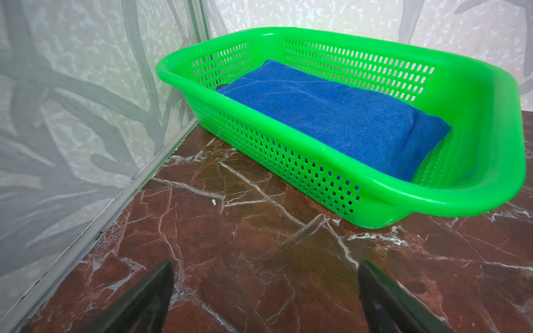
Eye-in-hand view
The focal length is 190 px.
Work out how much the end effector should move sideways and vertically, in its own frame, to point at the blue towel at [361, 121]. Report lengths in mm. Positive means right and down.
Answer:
[+114, -33]
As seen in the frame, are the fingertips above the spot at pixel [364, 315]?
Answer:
yes
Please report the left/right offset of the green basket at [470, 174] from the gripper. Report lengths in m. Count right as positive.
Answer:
+0.137
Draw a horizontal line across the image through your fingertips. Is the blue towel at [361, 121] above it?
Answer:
yes
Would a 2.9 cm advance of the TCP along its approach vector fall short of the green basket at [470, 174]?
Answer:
yes
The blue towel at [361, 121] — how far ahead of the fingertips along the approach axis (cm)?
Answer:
15.1
